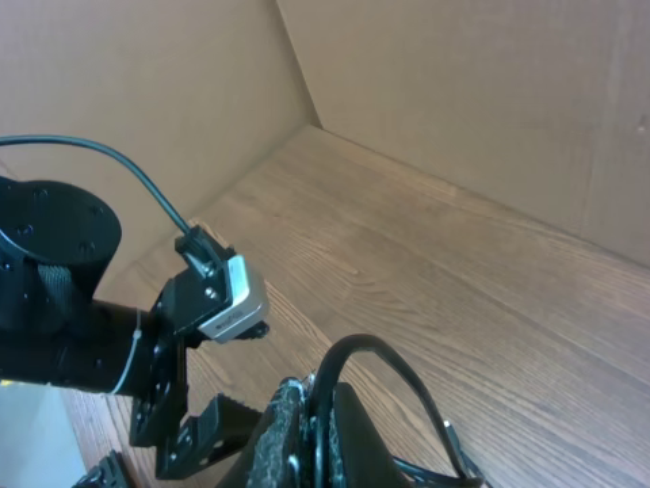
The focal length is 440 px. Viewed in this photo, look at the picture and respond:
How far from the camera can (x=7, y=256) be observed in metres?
0.204

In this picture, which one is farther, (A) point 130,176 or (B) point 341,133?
(B) point 341,133

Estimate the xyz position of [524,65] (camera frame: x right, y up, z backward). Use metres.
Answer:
(0.258, 0.230, -0.560)

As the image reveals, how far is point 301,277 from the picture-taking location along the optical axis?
2.707 ft

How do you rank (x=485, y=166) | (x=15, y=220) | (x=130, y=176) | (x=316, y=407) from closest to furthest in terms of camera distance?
1. (x=316, y=407)
2. (x=15, y=220)
3. (x=485, y=166)
4. (x=130, y=176)

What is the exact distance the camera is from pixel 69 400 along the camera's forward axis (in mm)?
825

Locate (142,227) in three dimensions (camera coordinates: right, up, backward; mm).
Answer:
(-419, 39, -1013)

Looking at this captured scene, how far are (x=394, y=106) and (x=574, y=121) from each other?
351 millimetres

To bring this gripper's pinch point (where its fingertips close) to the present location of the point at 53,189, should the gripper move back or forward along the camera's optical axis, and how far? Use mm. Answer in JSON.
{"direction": "forward", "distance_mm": 134}

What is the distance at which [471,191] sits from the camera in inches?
32.24

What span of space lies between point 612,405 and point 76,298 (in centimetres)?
58.4

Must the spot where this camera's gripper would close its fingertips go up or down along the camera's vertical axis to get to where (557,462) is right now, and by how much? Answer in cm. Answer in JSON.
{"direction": "down", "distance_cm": 22.0}

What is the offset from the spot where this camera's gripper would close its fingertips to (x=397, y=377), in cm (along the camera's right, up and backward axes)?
(10.5, -15.9, -54.1)

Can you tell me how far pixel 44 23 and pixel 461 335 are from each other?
861 millimetres

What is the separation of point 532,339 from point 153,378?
517 millimetres

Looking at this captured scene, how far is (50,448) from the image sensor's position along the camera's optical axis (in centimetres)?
180.1

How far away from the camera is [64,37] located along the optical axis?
2.542 ft

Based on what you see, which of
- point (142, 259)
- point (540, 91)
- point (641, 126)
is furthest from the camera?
point (142, 259)

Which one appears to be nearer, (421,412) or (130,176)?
(421,412)

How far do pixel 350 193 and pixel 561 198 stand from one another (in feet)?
1.352

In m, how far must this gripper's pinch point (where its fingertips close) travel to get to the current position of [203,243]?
0.203

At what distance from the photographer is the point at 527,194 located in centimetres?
70.7

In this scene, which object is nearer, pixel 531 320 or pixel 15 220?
pixel 15 220

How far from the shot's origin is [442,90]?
707 millimetres

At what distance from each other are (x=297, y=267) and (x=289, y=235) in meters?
0.096

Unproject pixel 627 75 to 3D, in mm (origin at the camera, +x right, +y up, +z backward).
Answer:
(329, 183, -469)

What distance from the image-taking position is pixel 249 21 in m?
0.950
